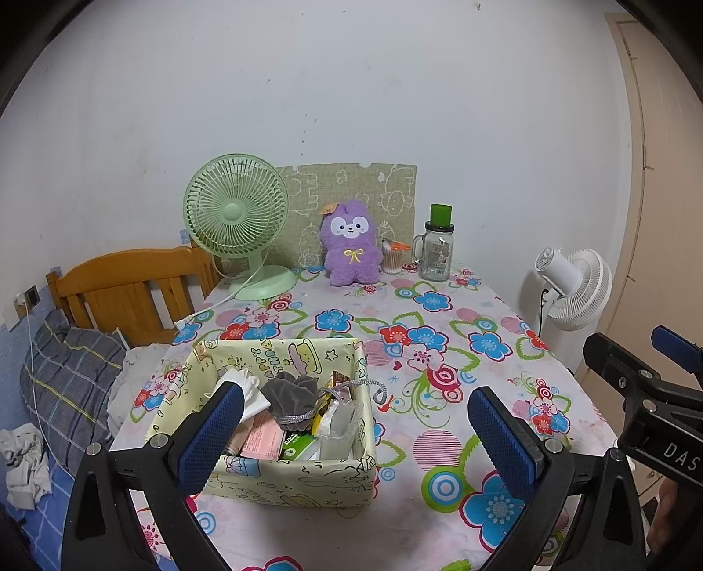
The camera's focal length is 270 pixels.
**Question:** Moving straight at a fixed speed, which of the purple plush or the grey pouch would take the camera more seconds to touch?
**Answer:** the purple plush

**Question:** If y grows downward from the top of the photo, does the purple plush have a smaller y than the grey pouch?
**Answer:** yes

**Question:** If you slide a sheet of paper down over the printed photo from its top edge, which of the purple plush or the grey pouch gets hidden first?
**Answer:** the purple plush

